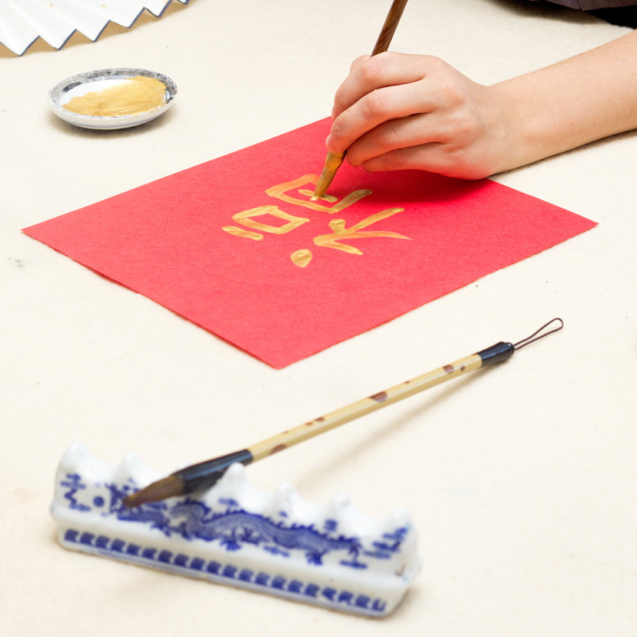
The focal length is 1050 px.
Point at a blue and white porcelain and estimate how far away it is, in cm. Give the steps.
Location: (239, 534)
Endpoints: (56, 499), (418, 570)
Apparent size = √((418 - 56)² + (570 - 499)²) = 369 px
Real size ≈ 14.5 cm
Distance = focal length · real size / apparent size = 1050 · 14.5 / 369 = 41.3 cm
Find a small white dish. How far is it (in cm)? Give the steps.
Location: (101, 85)
Endpoints: (48, 98), (176, 92)
Apparent size = √((176 - 48)² + (98 - 92)²) = 128 px
Real size ≈ 10.0 cm
Distance = focal length · real size / apparent size = 1050 · 10.0 / 128 = 82.0 cm
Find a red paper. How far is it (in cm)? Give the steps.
Location: (261, 242)
Endpoints: (24, 230), (594, 223)
Apparent size = √((594 - 24)² + (230 - 223)²) = 570 px
Real size ≈ 33.9 cm
Distance = focal length · real size / apparent size = 1050 · 33.9 / 570 = 62.4 cm
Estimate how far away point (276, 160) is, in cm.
73.6
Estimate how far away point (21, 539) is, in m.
0.434
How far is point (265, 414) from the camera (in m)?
0.495
